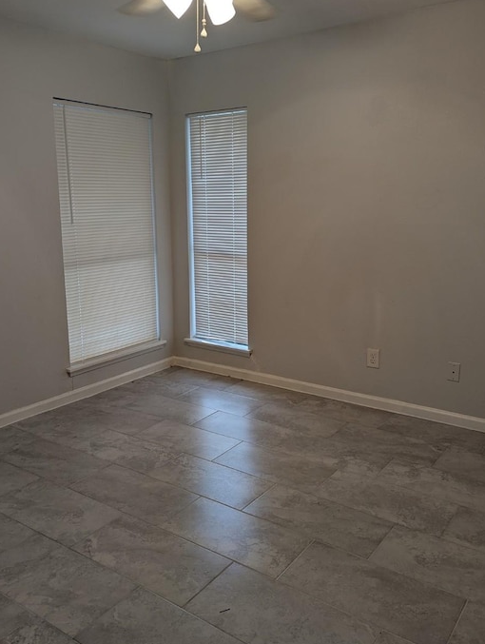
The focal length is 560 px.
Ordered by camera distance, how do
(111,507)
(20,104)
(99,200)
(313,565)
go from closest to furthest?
(313,565), (111,507), (20,104), (99,200)

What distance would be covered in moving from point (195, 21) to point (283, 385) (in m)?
2.47

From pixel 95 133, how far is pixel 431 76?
7.17 feet

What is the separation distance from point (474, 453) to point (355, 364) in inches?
37.7

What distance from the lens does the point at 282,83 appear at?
3.69 metres

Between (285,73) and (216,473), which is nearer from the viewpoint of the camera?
(216,473)

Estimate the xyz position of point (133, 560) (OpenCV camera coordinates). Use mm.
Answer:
(-420, 918, 2217)

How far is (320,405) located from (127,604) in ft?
6.76

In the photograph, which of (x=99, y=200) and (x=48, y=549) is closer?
(x=48, y=549)

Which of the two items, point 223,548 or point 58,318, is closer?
point 223,548

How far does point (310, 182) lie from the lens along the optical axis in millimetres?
3702

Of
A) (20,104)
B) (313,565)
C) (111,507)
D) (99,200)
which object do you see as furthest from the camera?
(99,200)

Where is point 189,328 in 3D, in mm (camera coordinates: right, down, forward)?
(-430, 52, 4592)

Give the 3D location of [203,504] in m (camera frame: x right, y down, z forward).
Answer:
(-0.18, 0.83, 2.60)

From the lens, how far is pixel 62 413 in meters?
3.69

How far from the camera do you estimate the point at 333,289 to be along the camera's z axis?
3759 mm

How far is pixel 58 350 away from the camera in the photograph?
3.76 metres

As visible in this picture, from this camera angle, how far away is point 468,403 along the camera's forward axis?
3371mm

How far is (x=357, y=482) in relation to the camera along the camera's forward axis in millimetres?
2772

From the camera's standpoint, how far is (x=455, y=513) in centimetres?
251

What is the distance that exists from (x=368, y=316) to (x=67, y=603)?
2.40 meters

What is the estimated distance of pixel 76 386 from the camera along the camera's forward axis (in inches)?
154

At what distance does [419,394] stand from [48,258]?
98.7 inches
